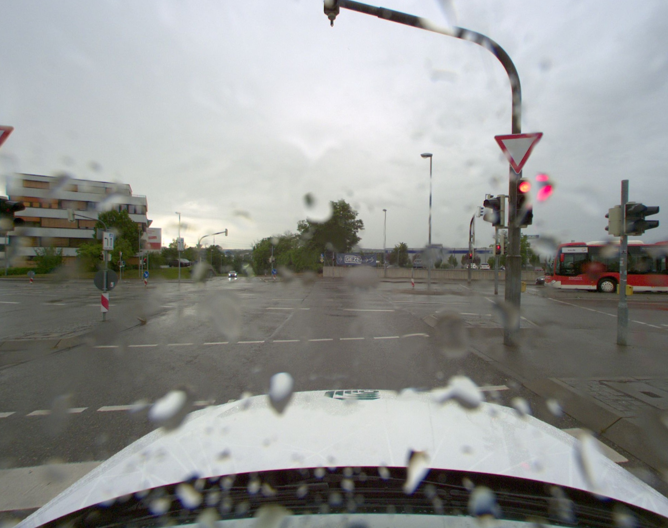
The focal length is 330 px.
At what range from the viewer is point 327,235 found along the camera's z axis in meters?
50.7

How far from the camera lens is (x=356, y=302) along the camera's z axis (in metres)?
14.1

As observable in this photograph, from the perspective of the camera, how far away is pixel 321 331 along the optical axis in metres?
7.80

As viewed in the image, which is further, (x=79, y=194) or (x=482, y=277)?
(x=79, y=194)

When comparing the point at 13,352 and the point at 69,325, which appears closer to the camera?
the point at 13,352

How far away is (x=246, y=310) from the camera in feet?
39.9

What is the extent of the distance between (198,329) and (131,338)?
4.57 ft

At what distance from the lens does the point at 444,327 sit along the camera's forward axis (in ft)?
24.5

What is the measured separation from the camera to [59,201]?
5822 centimetres

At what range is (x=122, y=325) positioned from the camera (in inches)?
360

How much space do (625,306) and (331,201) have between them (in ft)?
156

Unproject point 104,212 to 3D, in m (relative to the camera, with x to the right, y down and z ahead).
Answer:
(-37.33, -8.31, 56.31)

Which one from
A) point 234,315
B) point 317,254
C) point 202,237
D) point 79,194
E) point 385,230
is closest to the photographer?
point 234,315

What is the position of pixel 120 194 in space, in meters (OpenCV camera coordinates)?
(-38.39, -12.49, 62.10)

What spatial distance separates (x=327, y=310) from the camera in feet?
38.2

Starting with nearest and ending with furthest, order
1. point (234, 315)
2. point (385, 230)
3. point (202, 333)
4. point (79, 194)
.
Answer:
point (202, 333) < point (234, 315) < point (385, 230) < point (79, 194)

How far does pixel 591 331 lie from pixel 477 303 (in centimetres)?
553

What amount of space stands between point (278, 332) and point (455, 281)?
2662 cm

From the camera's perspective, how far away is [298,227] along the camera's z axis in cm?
5894

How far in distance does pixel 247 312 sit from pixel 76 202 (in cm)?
6420

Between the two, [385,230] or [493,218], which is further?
[385,230]

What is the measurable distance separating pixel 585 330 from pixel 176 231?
130ft

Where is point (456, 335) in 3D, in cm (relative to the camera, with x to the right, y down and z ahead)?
(264, 151, 706)
